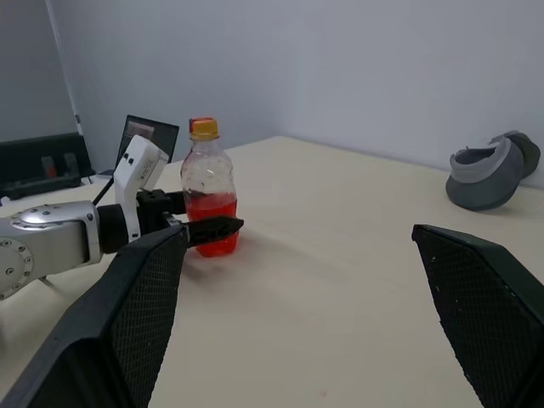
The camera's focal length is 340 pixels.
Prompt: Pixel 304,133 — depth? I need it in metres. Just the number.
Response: 0.868

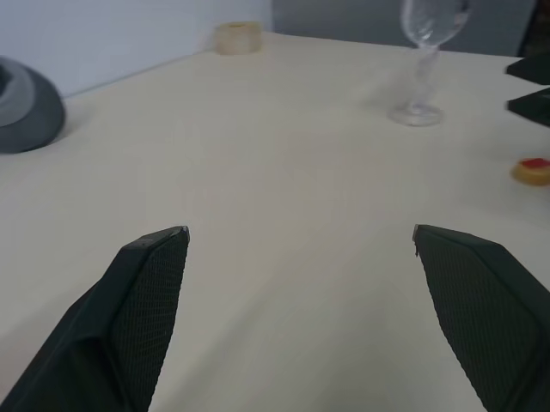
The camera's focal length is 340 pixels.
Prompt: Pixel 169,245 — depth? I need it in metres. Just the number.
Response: 0.088

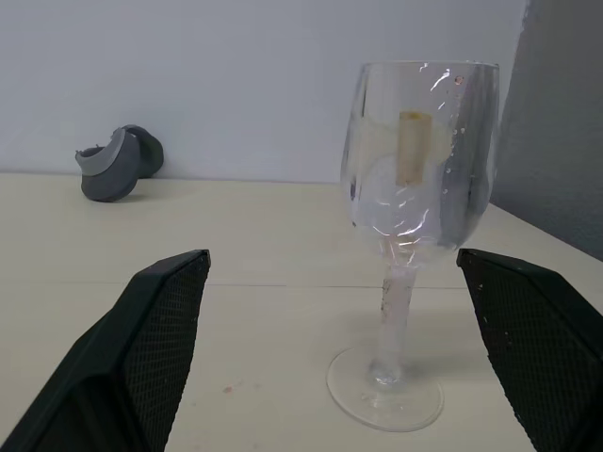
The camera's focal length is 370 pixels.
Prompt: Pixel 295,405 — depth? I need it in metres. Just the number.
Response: 0.209

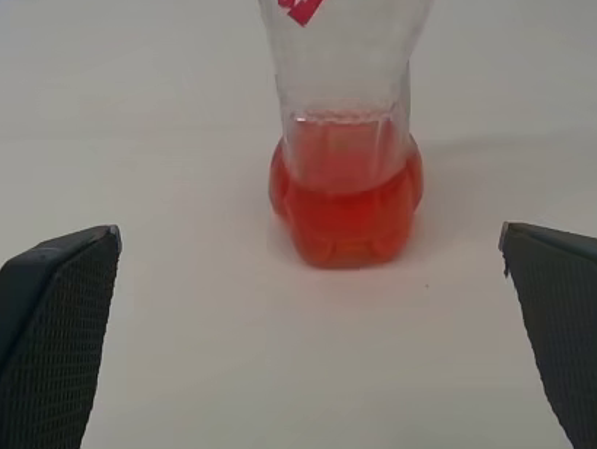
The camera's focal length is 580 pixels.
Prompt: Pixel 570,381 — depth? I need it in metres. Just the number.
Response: 0.084

